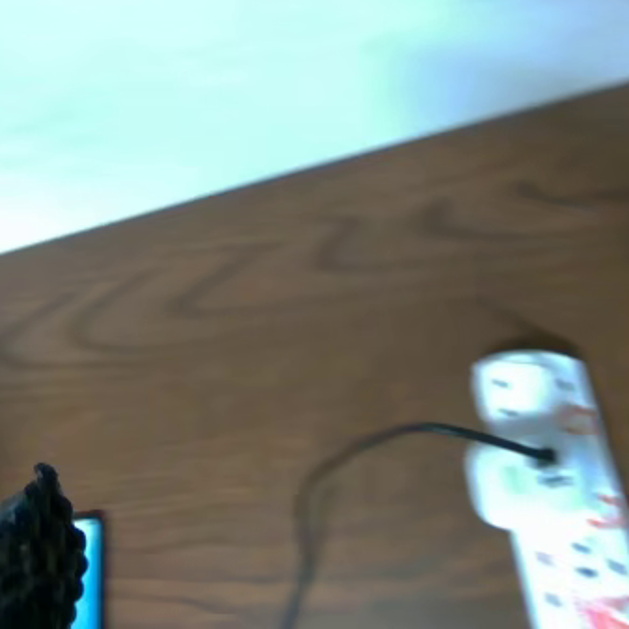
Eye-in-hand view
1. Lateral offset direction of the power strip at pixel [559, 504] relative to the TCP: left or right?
Right.
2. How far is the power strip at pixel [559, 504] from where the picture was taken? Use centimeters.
Roughly 34.2 centimeters.
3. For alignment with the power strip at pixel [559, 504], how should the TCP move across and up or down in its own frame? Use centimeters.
Right by 11.6 centimeters, down by 18.2 centimeters.
